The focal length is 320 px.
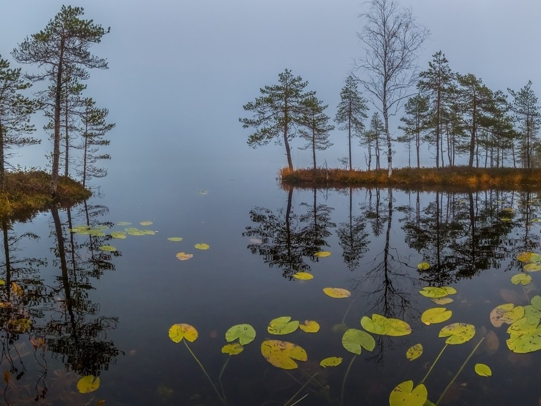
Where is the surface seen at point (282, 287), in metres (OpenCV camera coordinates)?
(0.19, 1.22, 4.55)

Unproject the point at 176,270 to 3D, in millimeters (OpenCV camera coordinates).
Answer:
(-1562, 1142, 5497)

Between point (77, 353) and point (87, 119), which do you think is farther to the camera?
point (87, 119)

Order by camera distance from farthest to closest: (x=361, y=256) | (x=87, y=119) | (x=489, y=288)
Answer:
(x=87, y=119) > (x=361, y=256) > (x=489, y=288)

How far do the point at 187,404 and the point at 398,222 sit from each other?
26.2ft

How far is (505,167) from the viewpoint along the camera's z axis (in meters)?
26.7

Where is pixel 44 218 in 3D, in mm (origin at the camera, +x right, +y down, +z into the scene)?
(-7169, 497, 10702)

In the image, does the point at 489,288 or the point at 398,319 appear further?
the point at 489,288

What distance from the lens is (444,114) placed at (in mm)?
26810

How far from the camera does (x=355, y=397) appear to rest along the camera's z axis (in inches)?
90.8

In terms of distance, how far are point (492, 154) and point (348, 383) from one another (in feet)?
179

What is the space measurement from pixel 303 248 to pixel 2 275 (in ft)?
16.4

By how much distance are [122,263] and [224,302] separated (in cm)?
273

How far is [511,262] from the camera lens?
5.07m

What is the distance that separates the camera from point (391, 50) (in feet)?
62.9

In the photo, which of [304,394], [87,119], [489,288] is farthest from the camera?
[87,119]

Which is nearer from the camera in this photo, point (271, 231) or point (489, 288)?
point (489, 288)

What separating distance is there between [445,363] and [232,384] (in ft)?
5.98

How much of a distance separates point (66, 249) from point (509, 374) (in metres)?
7.47

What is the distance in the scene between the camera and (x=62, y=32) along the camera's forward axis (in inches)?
535

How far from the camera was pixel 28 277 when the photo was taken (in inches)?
201

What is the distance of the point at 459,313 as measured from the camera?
11.5 ft

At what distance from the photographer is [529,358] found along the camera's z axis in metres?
2.64
